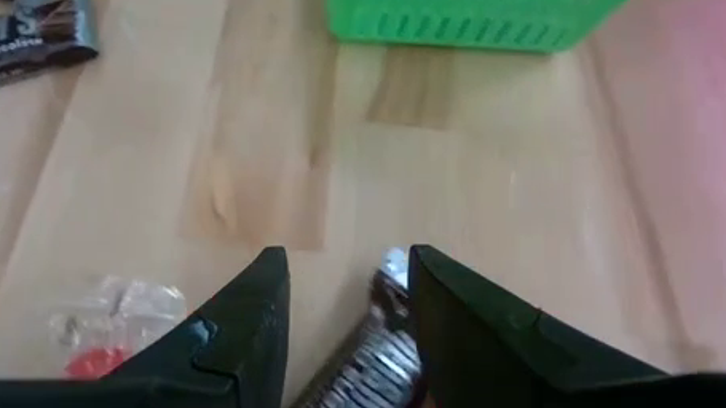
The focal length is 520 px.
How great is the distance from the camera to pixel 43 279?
132 millimetres

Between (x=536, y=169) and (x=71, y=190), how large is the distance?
0.480 feet

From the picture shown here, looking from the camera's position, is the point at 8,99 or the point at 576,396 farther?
the point at 8,99

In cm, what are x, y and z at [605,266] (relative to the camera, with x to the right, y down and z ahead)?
(7.2, 1.9, 16.2)

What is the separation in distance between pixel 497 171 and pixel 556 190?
0.064ft

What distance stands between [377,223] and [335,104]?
0.151ft

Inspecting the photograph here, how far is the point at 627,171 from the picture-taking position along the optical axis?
0.181 m

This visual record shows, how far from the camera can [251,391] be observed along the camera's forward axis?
6.3 cm

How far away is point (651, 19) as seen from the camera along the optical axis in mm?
220

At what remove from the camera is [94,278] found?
0.443 feet

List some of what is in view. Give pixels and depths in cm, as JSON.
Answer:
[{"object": "dark mini bar", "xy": [363, 372], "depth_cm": 12.8}]

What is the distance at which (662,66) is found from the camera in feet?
0.683

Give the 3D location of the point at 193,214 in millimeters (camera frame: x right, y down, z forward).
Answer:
(-50, 3, 149)

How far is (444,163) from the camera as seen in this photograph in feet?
0.562

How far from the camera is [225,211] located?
0.151 m

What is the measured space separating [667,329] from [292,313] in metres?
0.106

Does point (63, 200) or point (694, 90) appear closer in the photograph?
point (63, 200)

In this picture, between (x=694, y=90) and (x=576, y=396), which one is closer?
(x=576, y=396)
